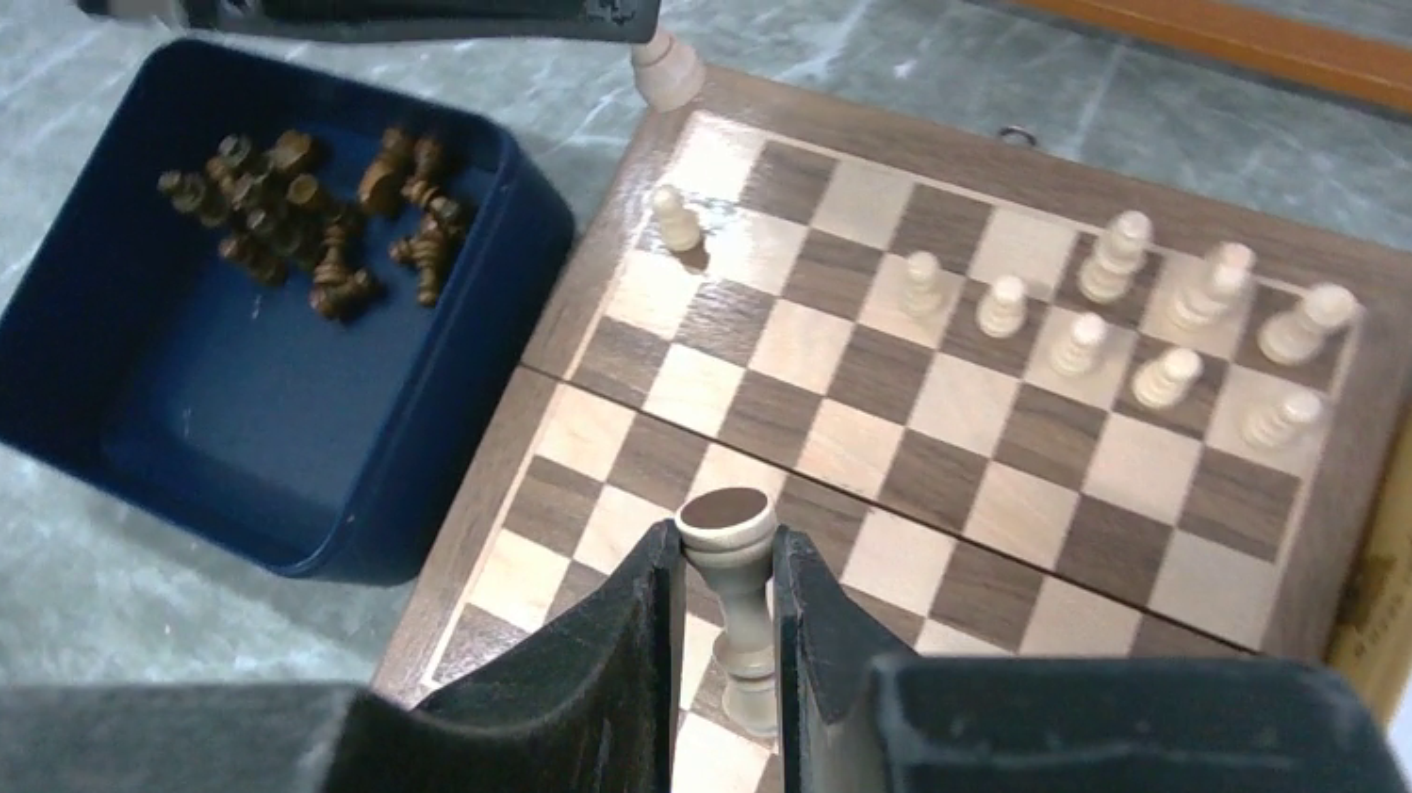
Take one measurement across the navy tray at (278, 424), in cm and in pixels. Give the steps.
True size ~ 19.7 cm
Opposite edges: (68, 198), (495, 400)
Apparent size = sqrt((495 - 68)**2 + (400 - 198)**2) = 472 px
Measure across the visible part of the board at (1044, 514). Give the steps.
True size ~ 28.9 cm
Opposite edges: (518, 370), (1338, 595)
Apparent size = sqrt((1338 - 518)**2 + (595 - 370)**2) = 850 px
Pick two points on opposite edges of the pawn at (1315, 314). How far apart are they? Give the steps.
True size ~ 3.1 cm
Opposite edges: (1269, 358), (1343, 289)
Apparent size = sqrt((1343 - 1269)**2 + (358 - 289)**2) = 101 px
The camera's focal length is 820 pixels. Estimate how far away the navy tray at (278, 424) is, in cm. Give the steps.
Depth = focal length * true size / apparent size = 820 * 19.7 / 472 = 34.2 cm
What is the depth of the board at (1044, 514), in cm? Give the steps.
Depth = focal length * true size / apparent size = 820 * 28.9 / 850 = 27.9 cm
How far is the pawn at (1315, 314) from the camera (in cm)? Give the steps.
Depth = focal length * true size / apparent size = 820 * 3.1 / 101 = 25.2 cm
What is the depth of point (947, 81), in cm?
34.0
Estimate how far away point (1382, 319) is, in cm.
26.5
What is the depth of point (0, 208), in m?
0.417
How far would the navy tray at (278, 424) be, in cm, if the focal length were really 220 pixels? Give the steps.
Depth = focal length * true size / apparent size = 220 * 19.7 / 472 = 9.2 cm
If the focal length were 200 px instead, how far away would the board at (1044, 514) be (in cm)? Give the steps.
Depth = focal length * true size / apparent size = 200 * 28.9 / 850 = 6.8 cm
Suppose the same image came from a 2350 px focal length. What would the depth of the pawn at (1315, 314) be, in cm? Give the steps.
Depth = focal length * true size / apparent size = 2350 * 3.1 / 101 = 72.1 cm
